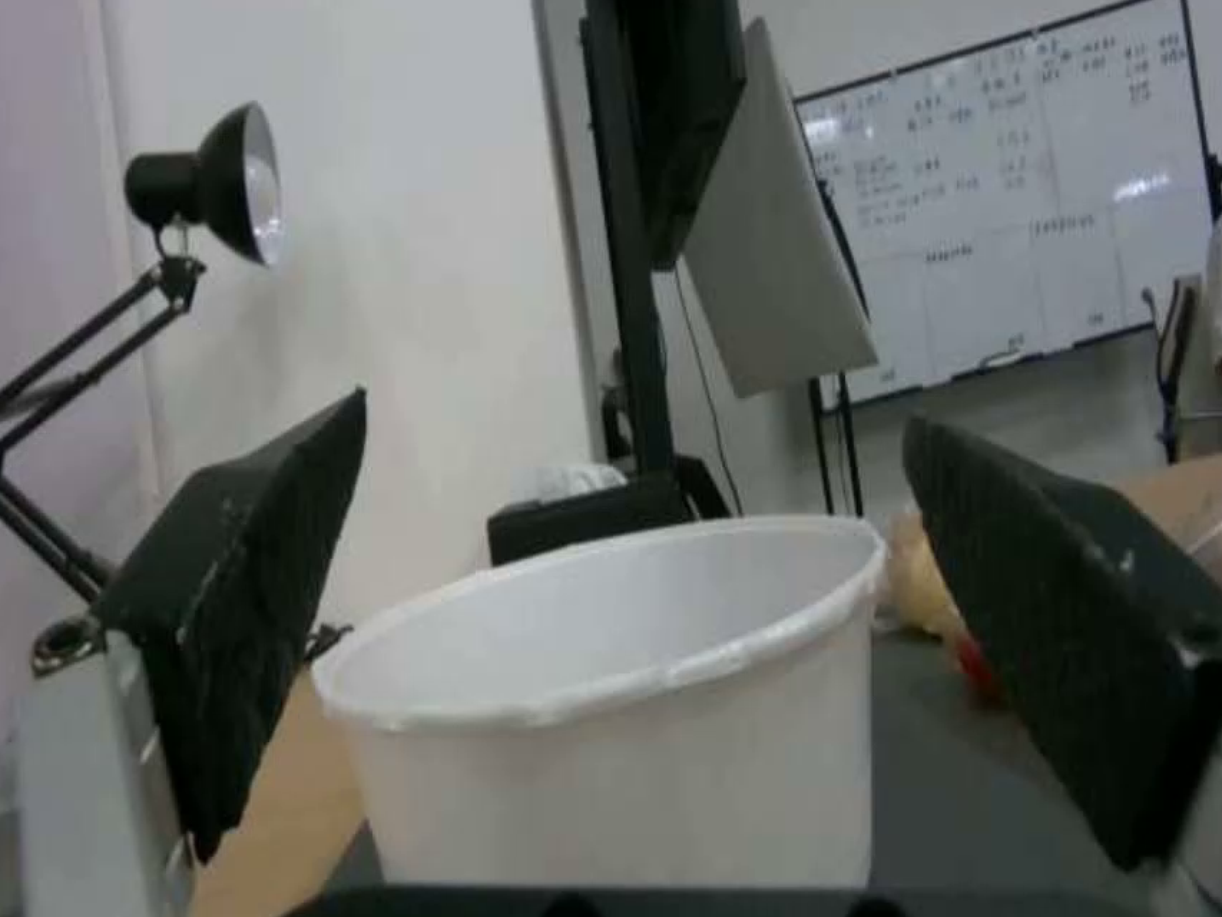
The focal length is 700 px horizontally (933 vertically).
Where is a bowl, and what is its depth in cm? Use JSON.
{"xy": [623, 718], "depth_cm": 19.3}
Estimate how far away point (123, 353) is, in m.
0.682
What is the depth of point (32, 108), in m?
0.835
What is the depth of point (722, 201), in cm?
181.8
